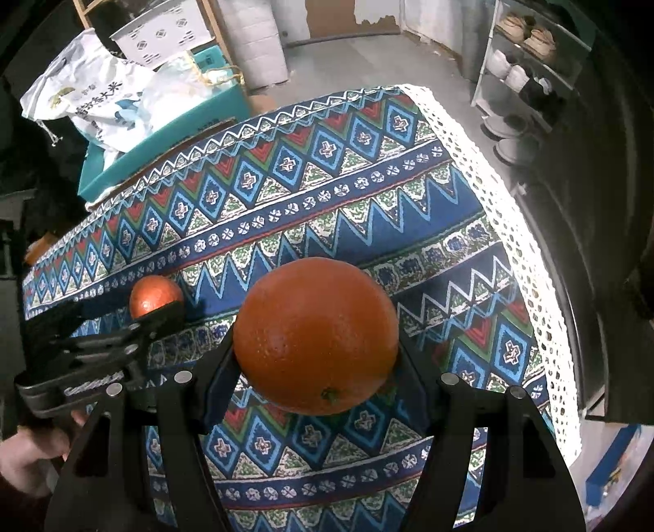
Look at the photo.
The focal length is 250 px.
### Tell me the distance between the camera and the spot at pixel x=446, y=199. Answer in centimeters.
16.3

### depth from camera for the spot at pixel x=437, y=310
Answer in centimeters.
14.6

### The spot at pixel x=177, y=73 is how far from the camera (centimeters)?
26.8

### Who's closer to the camera, the spot at pixel x=433, y=310 or the spot at pixel x=434, y=396?
spot at pixel x=434, y=396

